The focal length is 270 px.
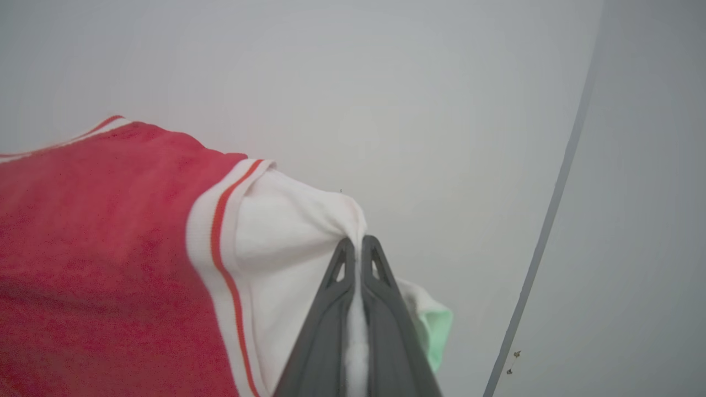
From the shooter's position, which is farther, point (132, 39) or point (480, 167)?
point (480, 167)

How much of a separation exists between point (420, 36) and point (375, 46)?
1.63 inches

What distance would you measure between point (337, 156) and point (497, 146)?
0.16 meters

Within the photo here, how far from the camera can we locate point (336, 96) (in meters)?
0.23

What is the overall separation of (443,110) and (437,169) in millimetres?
54

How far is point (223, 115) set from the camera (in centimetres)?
21.3

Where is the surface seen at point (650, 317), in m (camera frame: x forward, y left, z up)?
(0.404, -0.475, -0.193)

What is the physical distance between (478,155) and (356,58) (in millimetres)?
147

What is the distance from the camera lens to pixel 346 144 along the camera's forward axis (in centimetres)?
23.5

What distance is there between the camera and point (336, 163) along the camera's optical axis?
0.23m

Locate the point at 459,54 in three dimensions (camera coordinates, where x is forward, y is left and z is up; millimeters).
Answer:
(242, -97, 128)

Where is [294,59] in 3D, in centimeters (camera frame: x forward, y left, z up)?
(21.8, 4.6, 11.1)

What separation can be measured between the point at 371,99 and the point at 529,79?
0.523 ft

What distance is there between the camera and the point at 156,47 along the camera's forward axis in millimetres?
201

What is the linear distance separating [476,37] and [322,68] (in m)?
0.14

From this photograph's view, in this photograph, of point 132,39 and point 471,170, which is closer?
point 132,39

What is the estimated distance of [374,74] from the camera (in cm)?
23.1

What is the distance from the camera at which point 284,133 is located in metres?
0.22

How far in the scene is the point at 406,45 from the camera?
0.762 feet

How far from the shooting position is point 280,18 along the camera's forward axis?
8.34 inches
